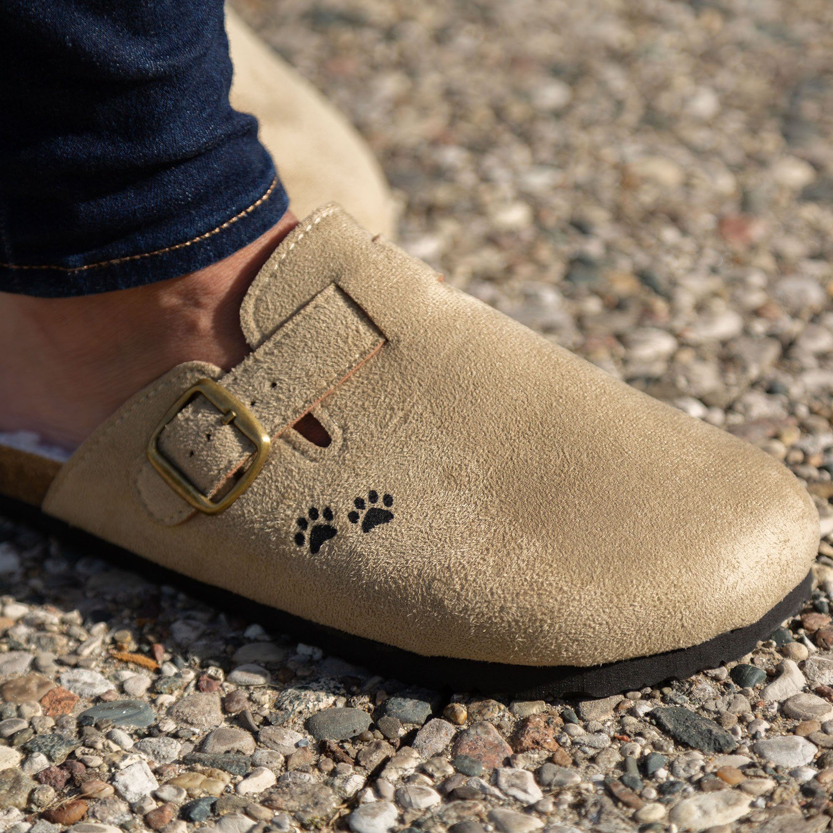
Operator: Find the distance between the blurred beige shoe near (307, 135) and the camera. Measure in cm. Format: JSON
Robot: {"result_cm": 49.2}
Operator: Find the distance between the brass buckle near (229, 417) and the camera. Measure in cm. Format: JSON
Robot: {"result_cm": 35.7}
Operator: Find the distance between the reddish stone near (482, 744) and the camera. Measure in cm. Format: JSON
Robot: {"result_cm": 34.3}
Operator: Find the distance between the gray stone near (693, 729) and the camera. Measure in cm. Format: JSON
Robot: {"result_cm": 34.2}
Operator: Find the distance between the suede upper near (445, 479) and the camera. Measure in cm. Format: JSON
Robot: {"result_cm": 35.0}
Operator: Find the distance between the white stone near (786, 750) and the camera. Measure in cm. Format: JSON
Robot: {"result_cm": 33.4}
